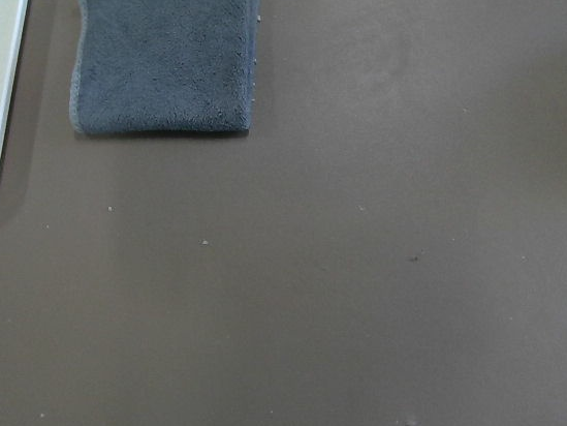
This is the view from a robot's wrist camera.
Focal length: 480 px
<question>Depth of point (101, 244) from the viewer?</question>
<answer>31.4 cm.</answer>
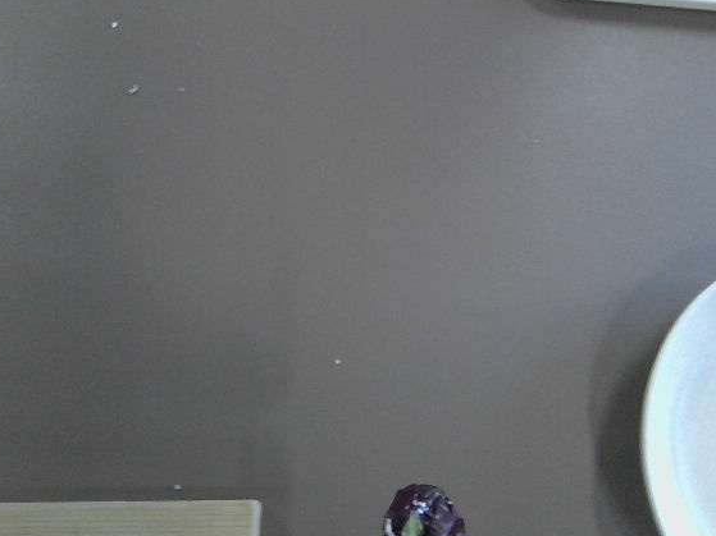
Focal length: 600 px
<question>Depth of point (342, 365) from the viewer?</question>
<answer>31.1 cm.</answer>
